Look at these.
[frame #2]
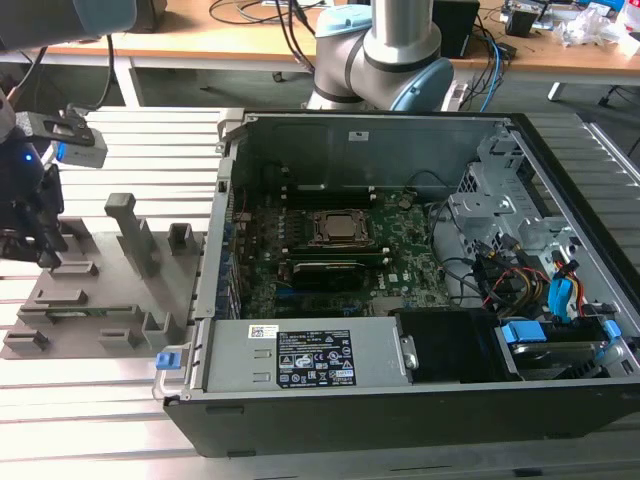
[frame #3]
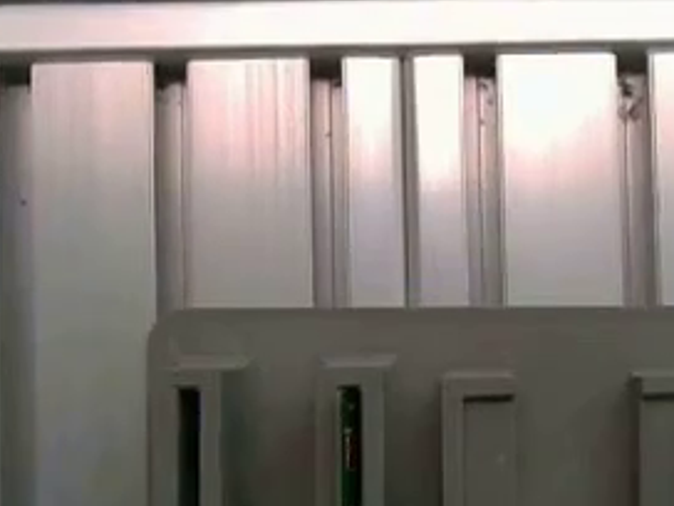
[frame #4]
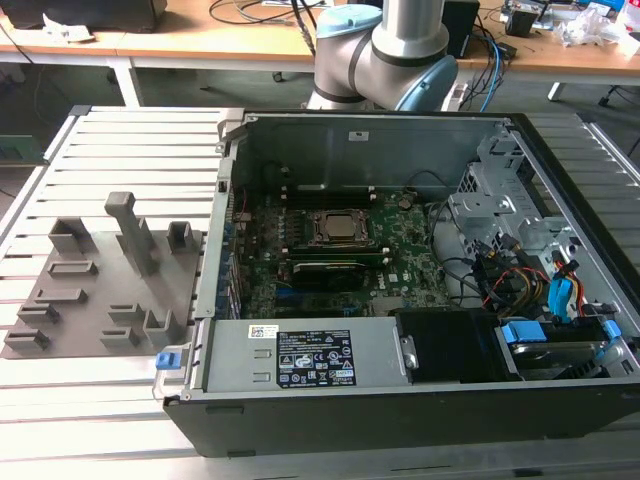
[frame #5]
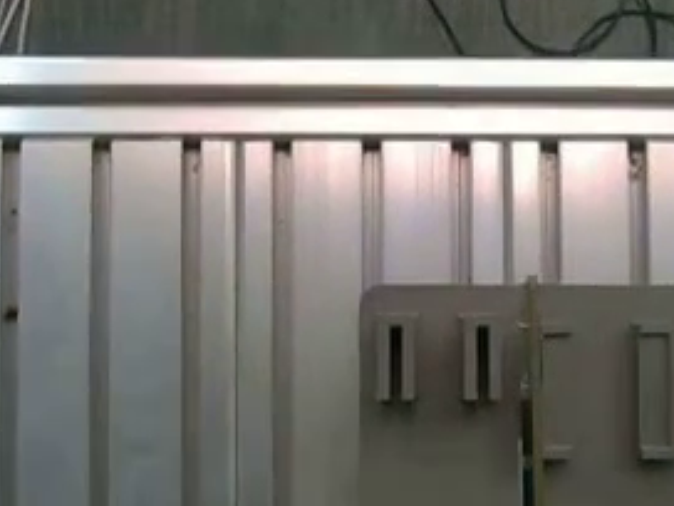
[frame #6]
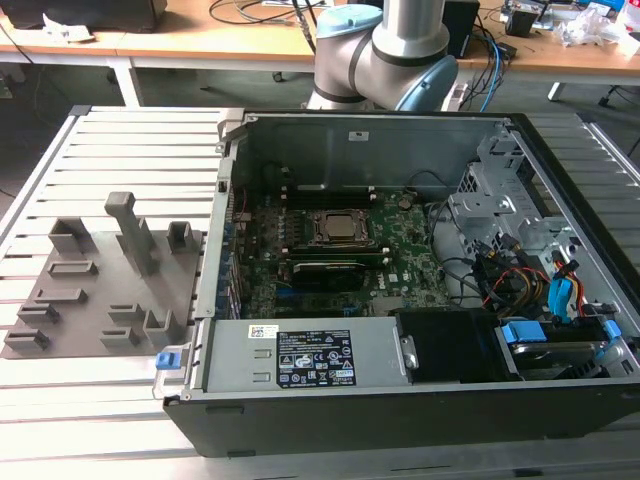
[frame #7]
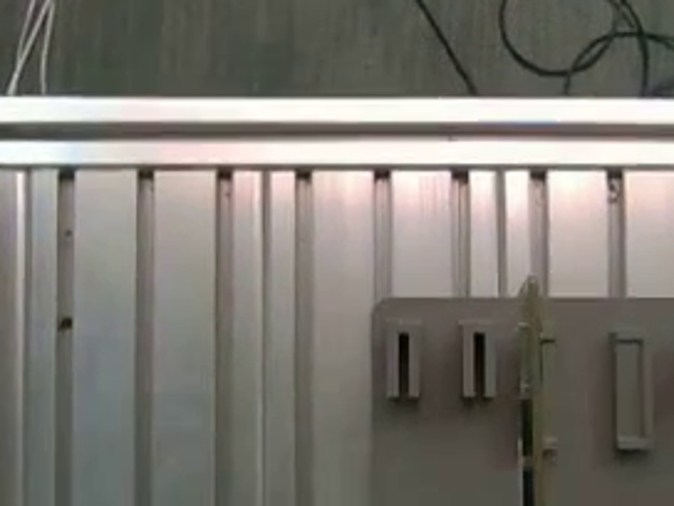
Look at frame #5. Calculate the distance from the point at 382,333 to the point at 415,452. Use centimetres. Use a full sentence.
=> The straight-line distance between the point at 382,333 and the point at 415,452 is 5.6 cm.
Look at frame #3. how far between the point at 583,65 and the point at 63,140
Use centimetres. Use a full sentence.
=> The distance from the point at 583,65 to the point at 63,140 is 13.5 cm.
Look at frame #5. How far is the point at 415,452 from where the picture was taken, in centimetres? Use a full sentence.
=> The depth of the point at 415,452 is 42.1 cm.
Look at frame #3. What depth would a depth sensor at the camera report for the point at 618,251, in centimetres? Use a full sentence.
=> Measured from the camera, the point at 618,251 is 24.6 cm away.
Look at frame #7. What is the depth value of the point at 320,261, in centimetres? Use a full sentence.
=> In camera coordinates, the point at 320,261 has a depth of 50.5 cm.
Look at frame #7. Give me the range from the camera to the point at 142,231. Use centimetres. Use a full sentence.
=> The camera sees the point at 142,231 at a depth of 51.9 cm.
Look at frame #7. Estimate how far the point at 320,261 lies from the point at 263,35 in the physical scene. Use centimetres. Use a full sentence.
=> The point at 320,261 lies at a distance from the point at 263,35 of about 93.9 cm.
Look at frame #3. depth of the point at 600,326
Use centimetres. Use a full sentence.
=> The distance between the lens and the point at 600,326 is 23.6 cm.
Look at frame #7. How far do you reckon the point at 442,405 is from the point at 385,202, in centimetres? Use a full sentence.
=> The direct distance between the point at 442,405 and the point at 385,202 works out to 10.9 cm.
